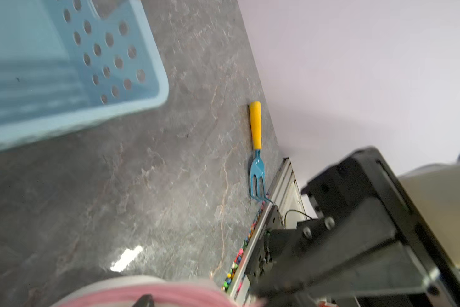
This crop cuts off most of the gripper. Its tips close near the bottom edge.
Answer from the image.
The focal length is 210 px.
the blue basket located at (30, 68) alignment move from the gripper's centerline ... 14.0 centimetres left, 8.9 centimetres up.
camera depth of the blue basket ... 15.6 centimetres.
